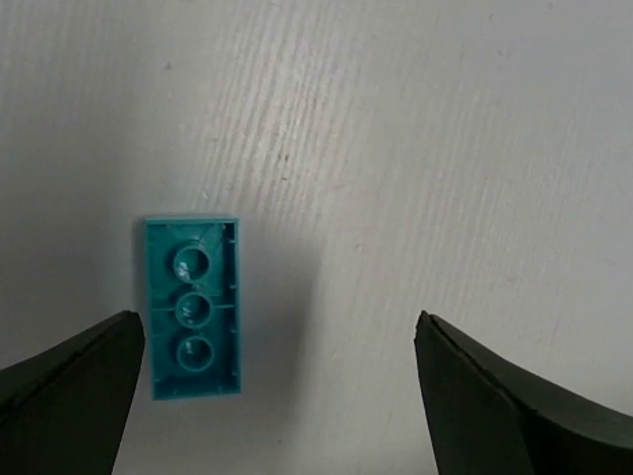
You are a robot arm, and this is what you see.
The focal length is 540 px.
### I want to know how far pixel <282, 408> is from the camera. (Unit: inches) Round it. Digits only.
9

### Is the gap between the camera and pixel <343, 211> smaller than 6 in?
No.

### depth from camera for pixel <282, 98>
(Unit: inches) Round it. Digits only.
8

### how far is pixel <282, 408> from pixel <580, 4> in real life
(Unit: inches) Round it. Digits only.
8

